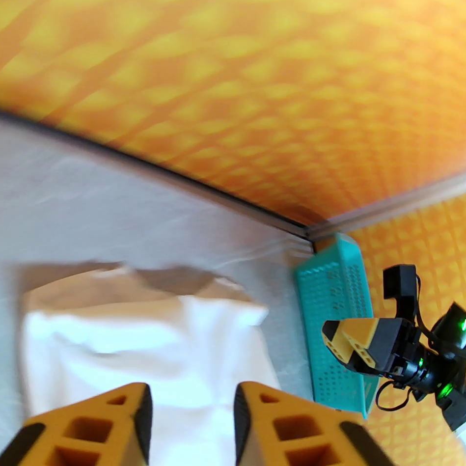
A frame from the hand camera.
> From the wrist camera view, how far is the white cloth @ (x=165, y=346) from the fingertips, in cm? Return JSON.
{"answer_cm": 19.0}
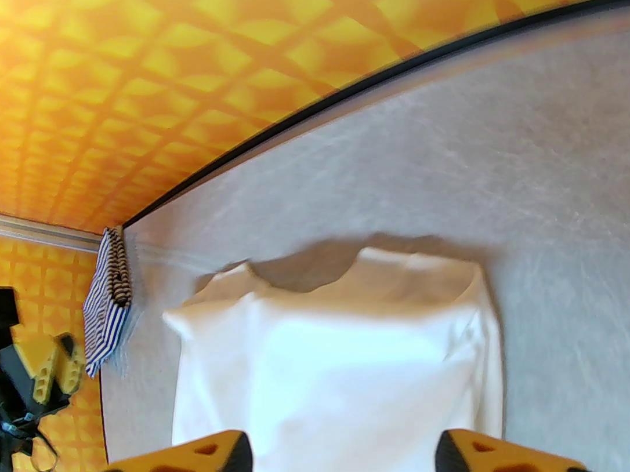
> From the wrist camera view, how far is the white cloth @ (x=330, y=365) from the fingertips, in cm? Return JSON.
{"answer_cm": 13.8}
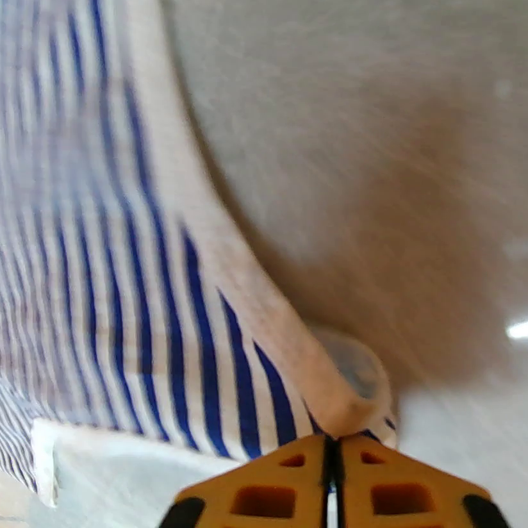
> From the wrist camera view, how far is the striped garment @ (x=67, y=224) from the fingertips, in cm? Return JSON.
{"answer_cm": 9.4}
